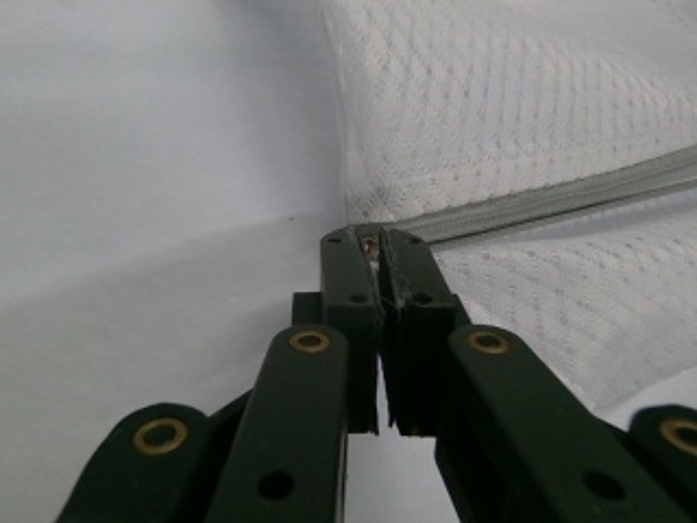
> Now determine: pixel (x=147, y=83) or pixel (x=323, y=399), which is farther from the camera?
Pixel (x=147, y=83)
> Please tell me the depth of pixel (x=617, y=386) as seen from the camera.
18.1 cm
> At what distance from the camera does pixel (x=279, y=384) appear?
6.5 cm
> What's the range from the camera to pixel (x=517, y=351)?
7.2 cm
> Can you estimate how far pixel (x=617, y=386) is from pixel (x=517, y=351)?
13.5 cm
> Where along the depth axis is pixel (x=469, y=201), counting from the camera?
17.7 cm
> What's the distance between pixel (x=201, y=92) and pixel (x=147, y=83)?
1.5 cm
